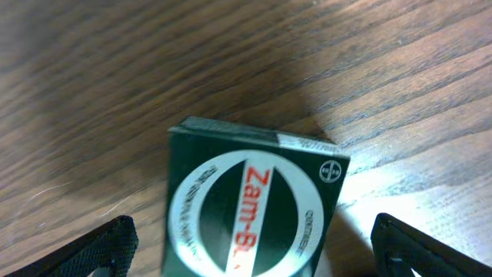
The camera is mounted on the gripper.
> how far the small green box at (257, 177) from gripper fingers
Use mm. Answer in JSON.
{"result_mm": 23}
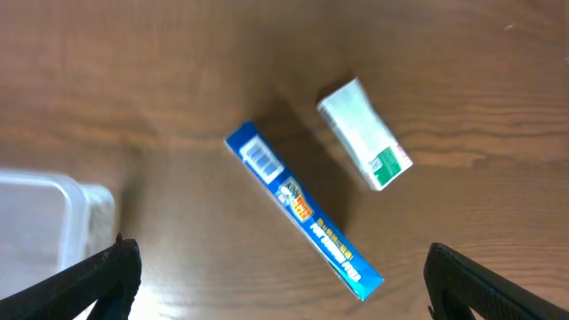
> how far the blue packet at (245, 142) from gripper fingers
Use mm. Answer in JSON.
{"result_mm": 138}
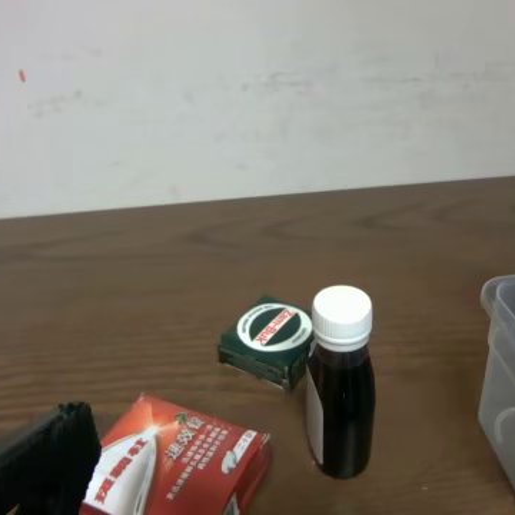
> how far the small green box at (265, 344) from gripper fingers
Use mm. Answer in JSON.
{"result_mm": 243}
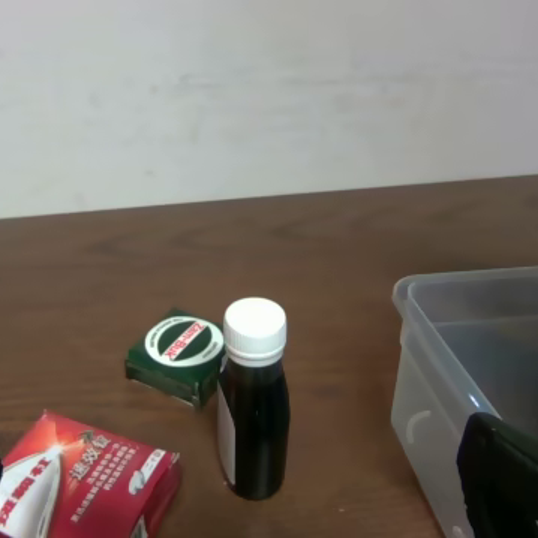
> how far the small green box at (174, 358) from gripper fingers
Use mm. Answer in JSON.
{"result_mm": 243}
